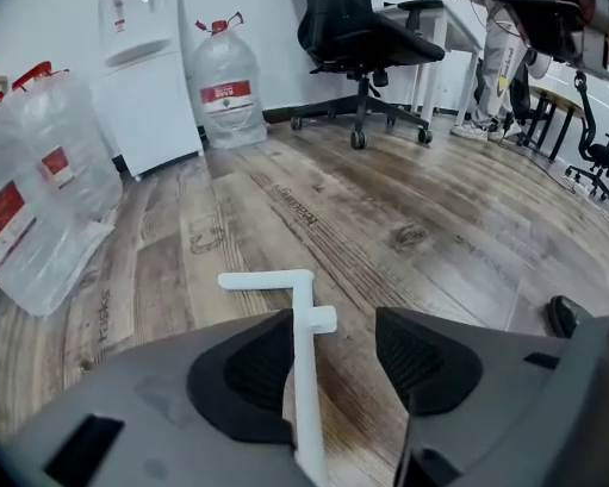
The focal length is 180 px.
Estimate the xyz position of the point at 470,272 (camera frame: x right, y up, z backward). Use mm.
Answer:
(252, -52, -210)

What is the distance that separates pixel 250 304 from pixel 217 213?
0.718ft

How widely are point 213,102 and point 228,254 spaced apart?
0.609 m

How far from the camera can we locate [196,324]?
20.8 centimetres

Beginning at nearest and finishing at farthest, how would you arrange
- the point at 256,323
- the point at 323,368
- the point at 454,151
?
the point at 256,323 → the point at 323,368 → the point at 454,151

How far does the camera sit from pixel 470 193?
1.135 ft

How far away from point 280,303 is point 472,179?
63.9 cm

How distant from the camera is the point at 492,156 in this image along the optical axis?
549mm

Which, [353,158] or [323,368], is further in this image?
[353,158]

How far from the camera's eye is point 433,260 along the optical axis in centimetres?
23.6

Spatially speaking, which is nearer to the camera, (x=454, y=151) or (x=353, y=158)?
(x=353, y=158)

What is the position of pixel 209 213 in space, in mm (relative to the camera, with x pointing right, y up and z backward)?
(-199, 58, -358)

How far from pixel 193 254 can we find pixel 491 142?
177.5 centimetres

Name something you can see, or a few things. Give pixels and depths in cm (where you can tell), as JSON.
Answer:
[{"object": "thin white handle", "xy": [300, 384], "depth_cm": 13.9}, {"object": "standing person", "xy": [497, 26]}, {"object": "office chair", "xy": [364, 31]}, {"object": "white dispenser", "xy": [147, 62]}]

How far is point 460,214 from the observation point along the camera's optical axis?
11.66 inches

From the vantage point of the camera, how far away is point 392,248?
26.2 cm

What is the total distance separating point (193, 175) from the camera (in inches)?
19.56

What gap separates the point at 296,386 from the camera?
14.0 centimetres
